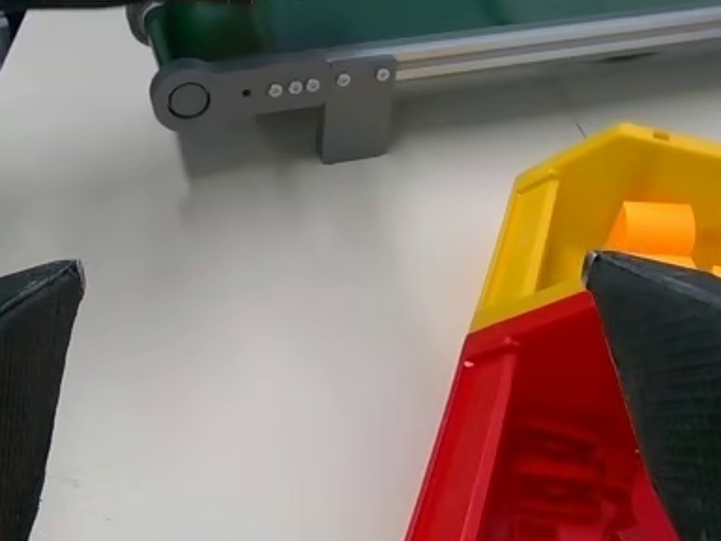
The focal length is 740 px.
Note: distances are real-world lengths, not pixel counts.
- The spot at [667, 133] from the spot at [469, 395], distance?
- 0.163 m
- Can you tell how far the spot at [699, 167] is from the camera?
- 0.346 m
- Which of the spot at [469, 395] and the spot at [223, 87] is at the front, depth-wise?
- the spot at [469, 395]
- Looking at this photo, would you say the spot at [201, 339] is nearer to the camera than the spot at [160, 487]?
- no
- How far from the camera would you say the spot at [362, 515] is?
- 0.277 m
